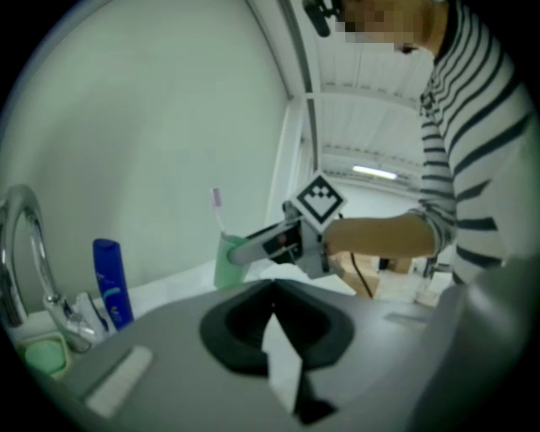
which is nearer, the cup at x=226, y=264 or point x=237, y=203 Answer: The cup at x=226, y=264 is closer.
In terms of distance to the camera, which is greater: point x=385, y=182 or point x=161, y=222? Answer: Point x=385, y=182 is further away.
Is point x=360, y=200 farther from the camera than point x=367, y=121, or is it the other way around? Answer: I think point x=360, y=200.
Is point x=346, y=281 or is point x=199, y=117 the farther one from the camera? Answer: point x=346, y=281
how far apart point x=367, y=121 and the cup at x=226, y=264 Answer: I'd say 101 inches.
